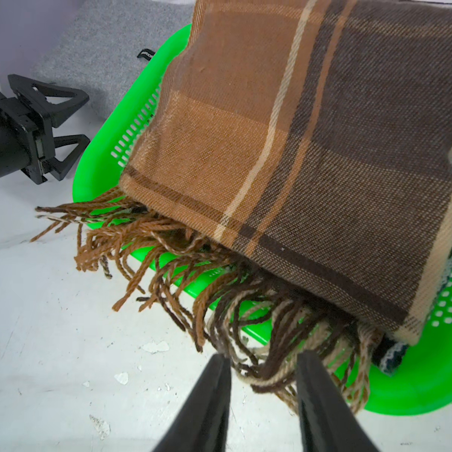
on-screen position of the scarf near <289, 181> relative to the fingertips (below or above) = above
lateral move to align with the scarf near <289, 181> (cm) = right by 2
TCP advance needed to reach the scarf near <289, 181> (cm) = 14
